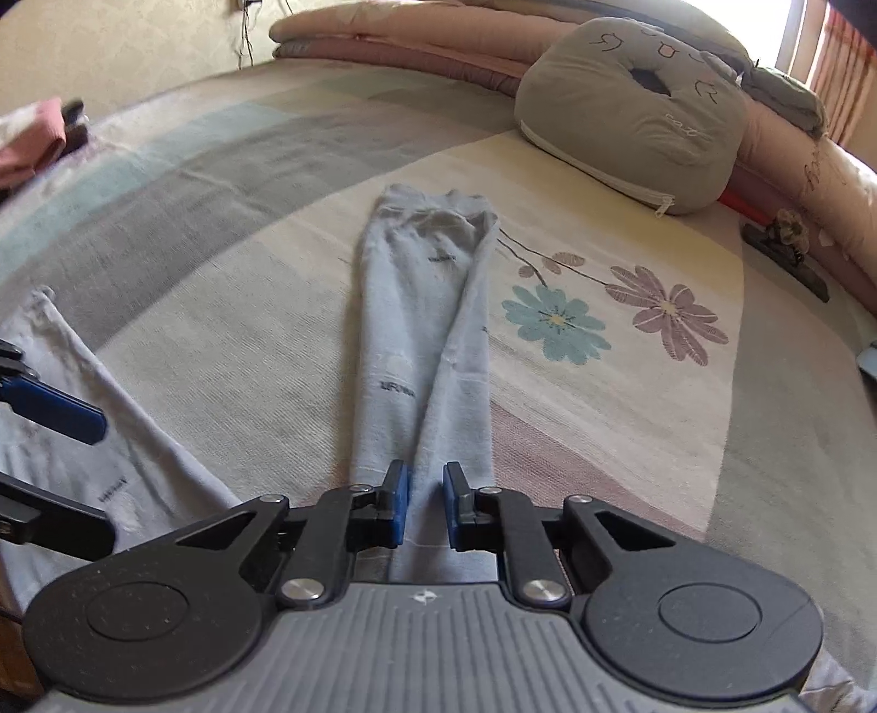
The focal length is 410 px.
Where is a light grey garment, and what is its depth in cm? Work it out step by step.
Pixel: (425, 377)
Endpoints: (358, 383), (488, 383)
Size in pixels = 488 - 358 = 130 px
Physical size: about 6.5 cm
Distance = focal length * physical size / size in pixels = 410 * 6.5 / 130 = 20.5 cm
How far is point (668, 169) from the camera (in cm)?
35.7
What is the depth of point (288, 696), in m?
0.034
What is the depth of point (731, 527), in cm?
16.7
